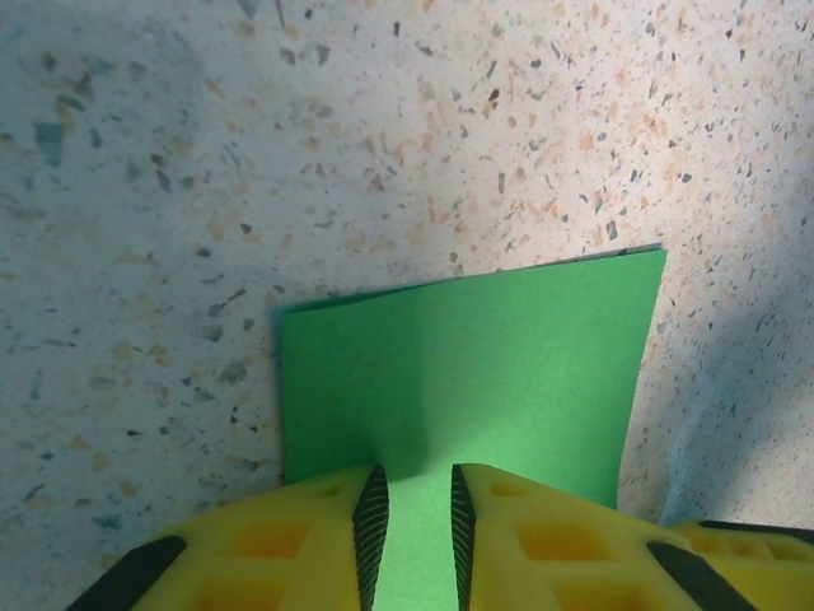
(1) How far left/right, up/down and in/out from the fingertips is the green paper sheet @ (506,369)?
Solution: right by 0.019 metres, up by 0.014 metres and forward by 0.019 metres
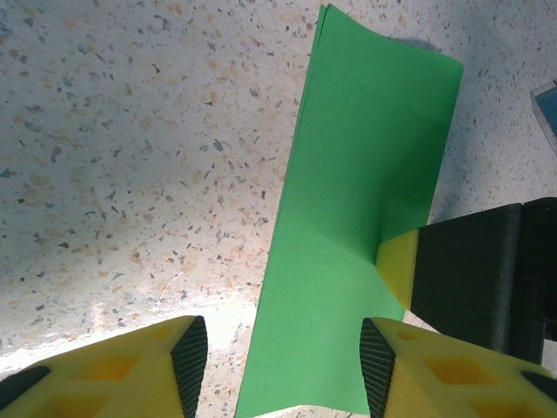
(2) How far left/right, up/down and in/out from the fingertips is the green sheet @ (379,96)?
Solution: right by 0.050 metres, up by 0.045 metres and forward by 0.119 metres
